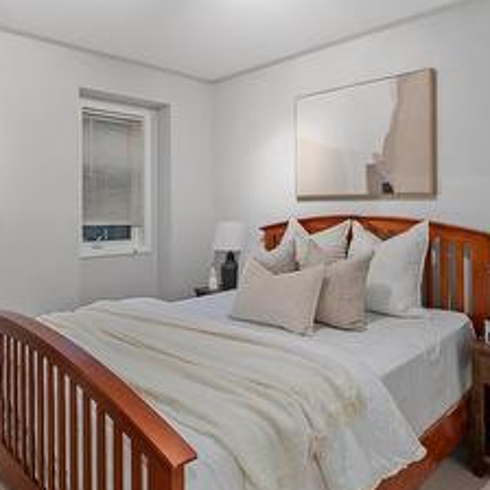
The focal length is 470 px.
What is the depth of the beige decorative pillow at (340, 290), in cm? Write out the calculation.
Edges: (348, 257), (343, 330)
Physical size ~ 36.6 cm
Apparent size = sqrt((348 - 343)**2 + (330 - 257)**2) = 73 px
Distance = focal length * physical size / apparent size = 470 * 36.6 / 73 = 235.6 cm
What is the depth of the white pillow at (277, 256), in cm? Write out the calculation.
Edges: (253, 257), (294, 257)
Physical size ~ 25.2 cm
Apparent size = 294 - 253 = 41 px
Distance = focal length * physical size / apparent size = 470 * 25.2 / 41 = 288.9 cm
